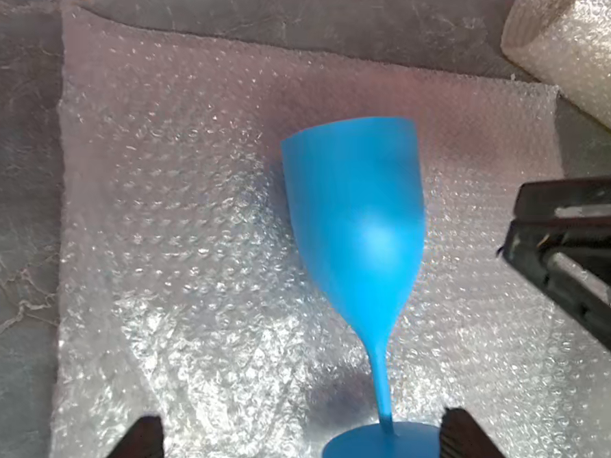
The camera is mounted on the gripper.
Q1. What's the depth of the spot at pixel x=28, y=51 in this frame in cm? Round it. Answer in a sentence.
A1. The spot at pixel x=28, y=51 appears at a camera distance of 26 cm.

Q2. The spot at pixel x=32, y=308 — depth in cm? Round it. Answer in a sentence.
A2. The camera is separated from the spot at pixel x=32, y=308 by 24 cm.

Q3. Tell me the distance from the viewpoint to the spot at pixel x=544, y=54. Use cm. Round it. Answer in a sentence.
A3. The distance between the lens and the spot at pixel x=544, y=54 is 38 cm.

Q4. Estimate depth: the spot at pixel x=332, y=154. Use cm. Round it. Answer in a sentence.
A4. Seen from the camera, the spot at pixel x=332, y=154 lies at a depth of 24 cm.

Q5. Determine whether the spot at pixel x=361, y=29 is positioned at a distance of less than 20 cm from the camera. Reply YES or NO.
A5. NO

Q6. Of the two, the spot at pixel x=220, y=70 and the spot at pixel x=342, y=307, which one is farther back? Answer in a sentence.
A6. Of the two, the spot at pixel x=220, y=70 and the spot at pixel x=342, y=307, the farther is the spot at pixel x=220, y=70.

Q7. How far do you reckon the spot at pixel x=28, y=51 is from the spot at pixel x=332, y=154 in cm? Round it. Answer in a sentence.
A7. The estimated distance from the spot at pixel x=332, y=154 to the spot at pixel x=28, y=51 is 18 cm.

